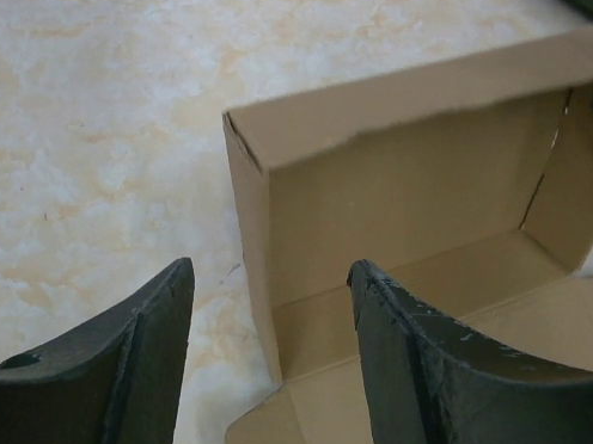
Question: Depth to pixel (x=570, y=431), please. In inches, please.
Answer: 1.9 in.

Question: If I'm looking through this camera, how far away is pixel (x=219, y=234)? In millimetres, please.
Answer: 387 mm.

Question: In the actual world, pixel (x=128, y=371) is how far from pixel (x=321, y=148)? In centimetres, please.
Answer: 14.8 cm.

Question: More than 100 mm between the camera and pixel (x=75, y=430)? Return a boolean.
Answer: False

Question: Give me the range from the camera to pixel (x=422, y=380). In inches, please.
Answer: 3.2 in.

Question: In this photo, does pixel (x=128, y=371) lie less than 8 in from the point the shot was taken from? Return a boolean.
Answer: True

